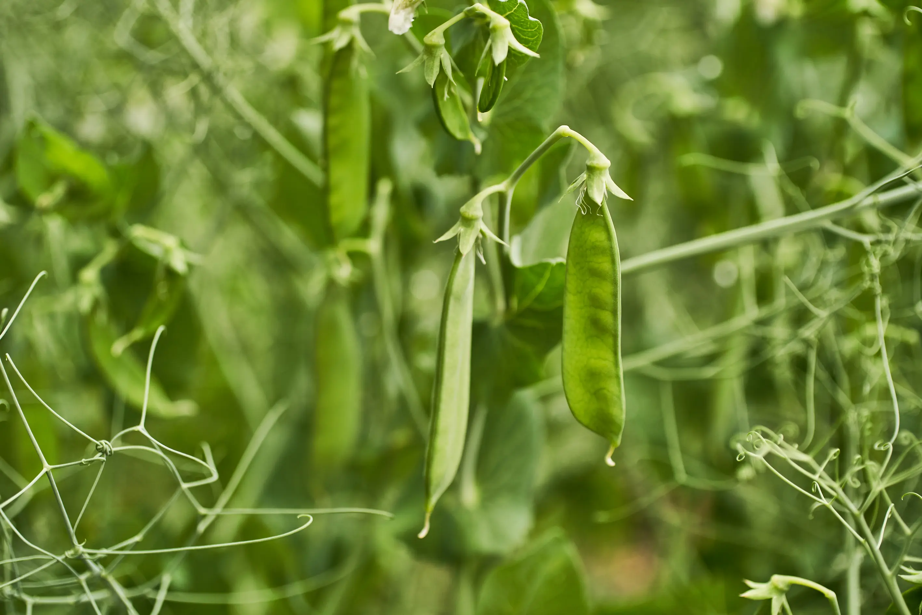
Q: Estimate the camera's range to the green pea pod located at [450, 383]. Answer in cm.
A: The green pea pod located at [450, 383] sits about 21.8 cm away.
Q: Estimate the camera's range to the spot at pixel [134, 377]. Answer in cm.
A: The spot at pixel [134, 377] sits about 30.8 cm away.
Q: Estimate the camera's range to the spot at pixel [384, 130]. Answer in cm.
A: The spot at pixel [384, 130] sits about 31.7 cm away.
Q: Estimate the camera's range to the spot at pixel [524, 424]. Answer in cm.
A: The spot at pixel [524, 424] sits about 31.6 cm away.
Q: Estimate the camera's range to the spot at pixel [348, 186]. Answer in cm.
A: The spot at pixel [348, 186] sits about 26.7 cm away.
